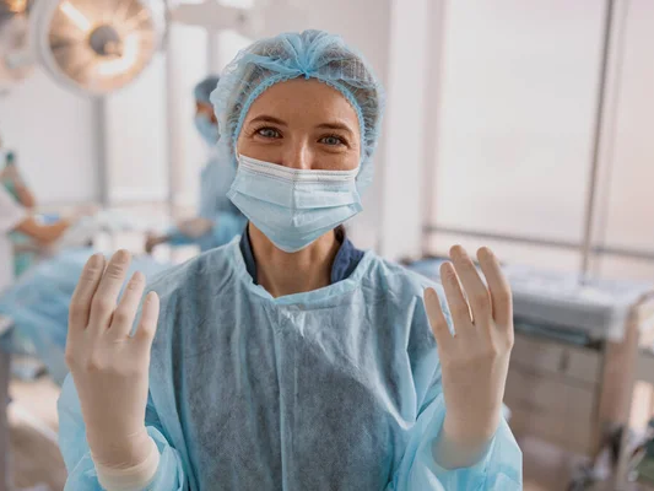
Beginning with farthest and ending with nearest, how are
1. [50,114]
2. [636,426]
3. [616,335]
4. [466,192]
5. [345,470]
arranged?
[50,114] → [466,192] → [636,426] → [616,335] → [345,470]

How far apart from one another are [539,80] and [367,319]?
2.55 m

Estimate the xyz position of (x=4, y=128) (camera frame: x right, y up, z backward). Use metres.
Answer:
(-2.48, 0.90, -4.19)

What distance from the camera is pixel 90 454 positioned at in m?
0.78

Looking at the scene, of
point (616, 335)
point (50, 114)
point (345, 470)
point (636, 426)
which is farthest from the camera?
point (50, 114)

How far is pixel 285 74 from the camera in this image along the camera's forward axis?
82 cm

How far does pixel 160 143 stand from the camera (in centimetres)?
472

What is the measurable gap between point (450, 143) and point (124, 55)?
2.19 meters

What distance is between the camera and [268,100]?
83 cm

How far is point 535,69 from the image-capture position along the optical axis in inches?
117

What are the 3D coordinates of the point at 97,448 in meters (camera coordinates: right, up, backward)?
(-0.29, -0.26, -0.70)

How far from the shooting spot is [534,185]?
3.10m

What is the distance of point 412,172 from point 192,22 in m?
1.12

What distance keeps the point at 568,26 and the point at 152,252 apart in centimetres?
238

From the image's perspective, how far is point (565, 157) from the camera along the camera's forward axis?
2954 millimetres

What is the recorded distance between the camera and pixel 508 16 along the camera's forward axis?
3018mm

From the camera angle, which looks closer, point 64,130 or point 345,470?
point 345,470

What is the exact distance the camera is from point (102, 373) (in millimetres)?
679

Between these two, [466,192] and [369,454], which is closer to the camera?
[369,454]

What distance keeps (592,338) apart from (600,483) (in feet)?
1.96

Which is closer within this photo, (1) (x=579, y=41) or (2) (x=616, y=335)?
(2) (x=616, y=335)

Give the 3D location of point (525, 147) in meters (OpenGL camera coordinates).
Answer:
(1.11, 0.54, -3.10)

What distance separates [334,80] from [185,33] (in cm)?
236
